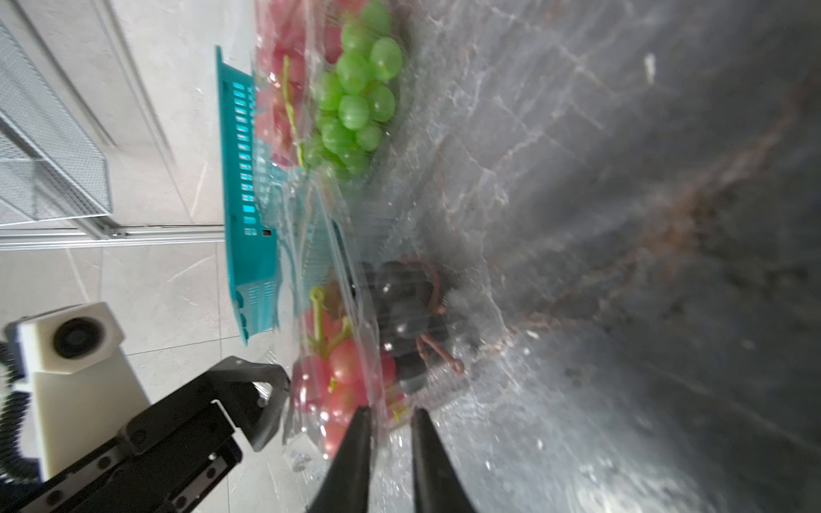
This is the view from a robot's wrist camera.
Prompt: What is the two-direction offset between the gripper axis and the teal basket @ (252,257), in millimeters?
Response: Left: 125 mm, down: 24 mm

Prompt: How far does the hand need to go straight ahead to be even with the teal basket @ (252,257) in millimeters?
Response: 159 mm

